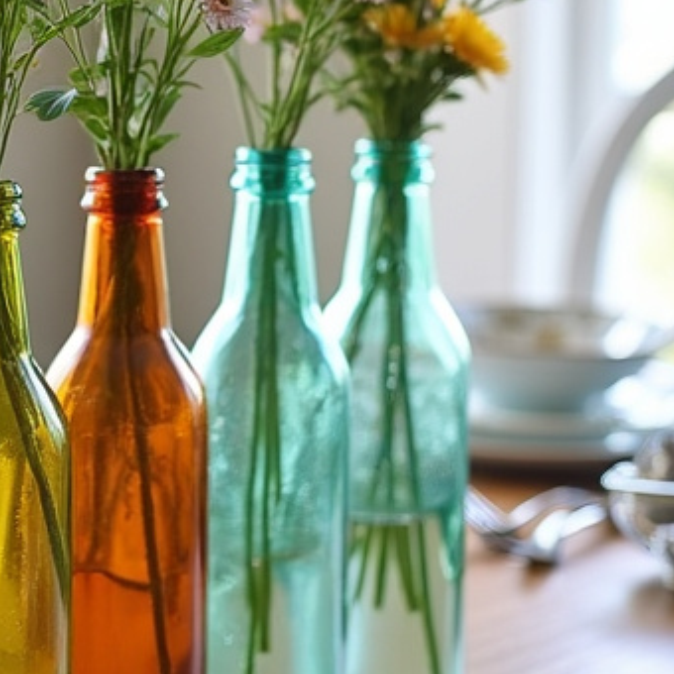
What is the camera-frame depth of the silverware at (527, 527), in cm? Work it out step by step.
Edge pixels: (464, 519), (607, 517)
Real span across the view ≈ 9.7 cm
Span in the image = √((607 − 464)² + (519 − 517)²) = 143 px
Focal length ≈ 2240 px
Distance from the camera = focal length × real span ÷ span in the image = 2240 × 9.7 ÷ 143 = 151.9 cm
